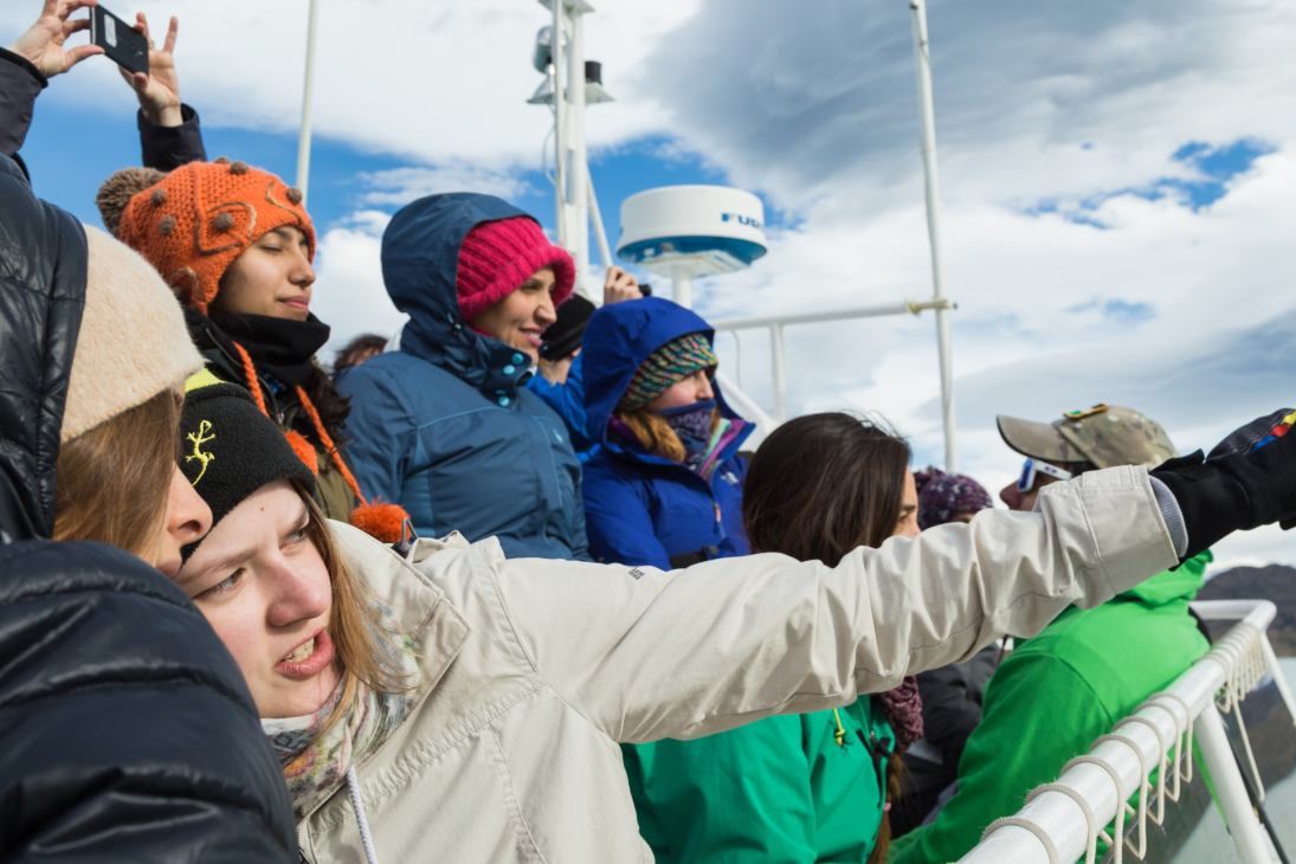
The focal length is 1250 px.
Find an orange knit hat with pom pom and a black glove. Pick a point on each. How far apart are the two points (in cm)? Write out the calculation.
Orange knit hat with pom pom: at (199, 219), depth ≈ 171.7 cm
Black glove: at (1287, 462), depth ≈ 104.0 cm
Offset in the image plane ≈ 121.5 cm
Depth offset = 171.7 - 104.0 = 67.7 cm
Distance = sqrt(offset in the image plane^2 + depth offset^2) = sqrt(121.5^2 + 67.7^2) = 139.1 cm
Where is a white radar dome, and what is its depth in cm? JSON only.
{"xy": [692, 230], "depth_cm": 476.8}
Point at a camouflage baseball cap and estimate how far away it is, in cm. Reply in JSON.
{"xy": [1090, 438], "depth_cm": 200.5}
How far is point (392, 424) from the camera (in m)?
1.854
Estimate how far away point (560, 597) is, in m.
1.074
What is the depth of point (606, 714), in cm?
104.8
